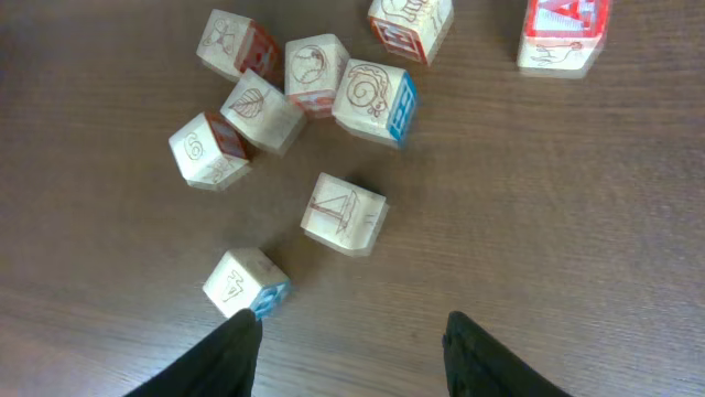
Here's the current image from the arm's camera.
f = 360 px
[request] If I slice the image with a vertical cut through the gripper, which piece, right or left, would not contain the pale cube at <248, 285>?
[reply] right
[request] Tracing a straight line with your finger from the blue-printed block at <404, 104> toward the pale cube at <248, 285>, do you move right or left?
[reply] left
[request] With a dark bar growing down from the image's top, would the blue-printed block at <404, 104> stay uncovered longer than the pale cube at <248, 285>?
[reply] no
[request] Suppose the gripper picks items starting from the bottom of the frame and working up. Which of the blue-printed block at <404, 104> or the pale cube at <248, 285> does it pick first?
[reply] the pale cube
